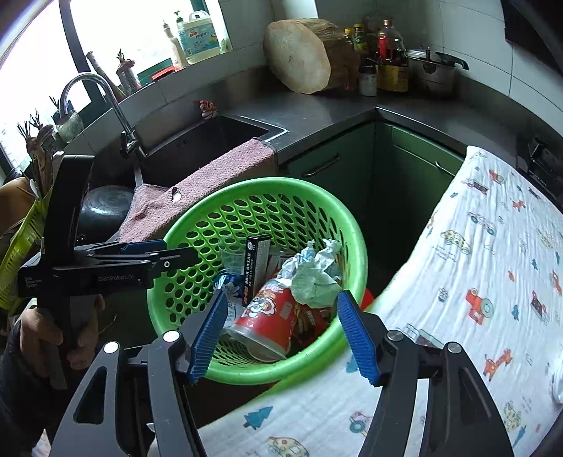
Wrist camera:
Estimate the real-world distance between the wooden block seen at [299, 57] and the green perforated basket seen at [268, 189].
about 560mm

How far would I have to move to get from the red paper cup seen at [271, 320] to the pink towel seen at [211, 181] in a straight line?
about 278mm

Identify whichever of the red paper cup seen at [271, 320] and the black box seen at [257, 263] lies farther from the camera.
the black box

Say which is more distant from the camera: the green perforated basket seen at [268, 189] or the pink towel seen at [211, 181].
the pink towel

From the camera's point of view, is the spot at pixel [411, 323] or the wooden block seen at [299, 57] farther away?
the wooden block seen at [299, 57]

